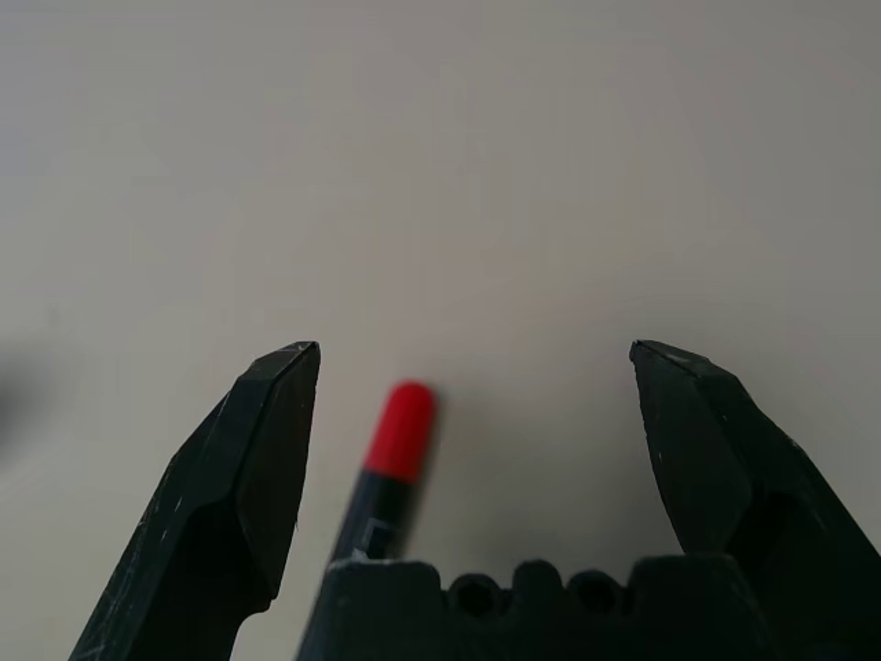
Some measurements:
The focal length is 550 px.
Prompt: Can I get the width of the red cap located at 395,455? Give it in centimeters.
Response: 1.7

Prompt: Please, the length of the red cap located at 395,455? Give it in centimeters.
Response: 3.2

